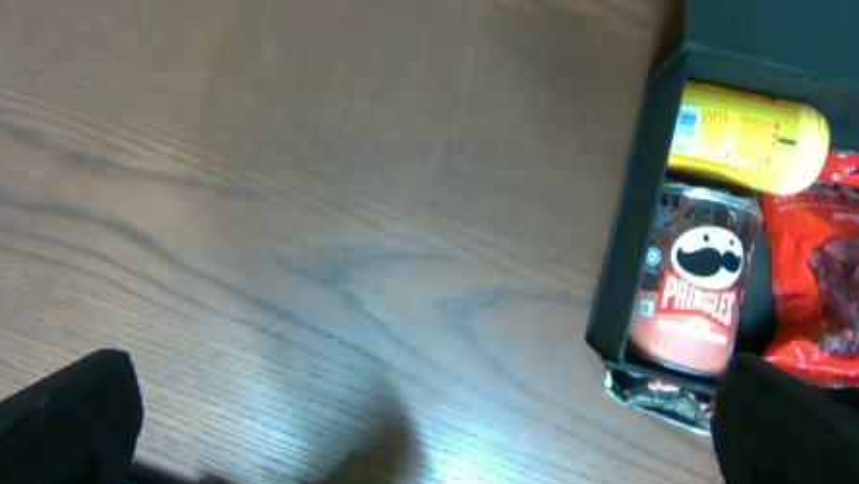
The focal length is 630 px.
the red bag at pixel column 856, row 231 left/right from fingers - right by 257 mm
the red bag depth along approach from the gripper tips - 240 mm
